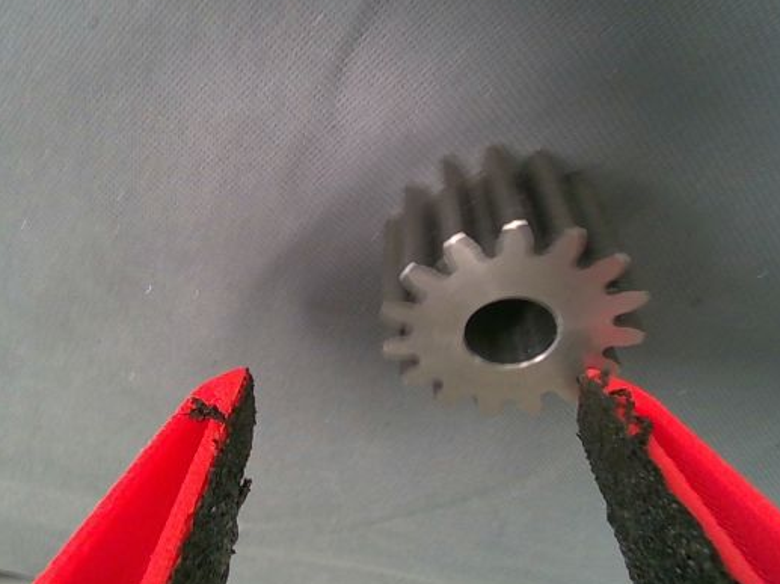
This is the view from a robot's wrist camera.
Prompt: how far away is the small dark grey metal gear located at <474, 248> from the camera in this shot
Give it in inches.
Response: I'd estimate 3 in.

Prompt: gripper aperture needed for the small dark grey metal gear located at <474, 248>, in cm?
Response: 4 cm, roughly.

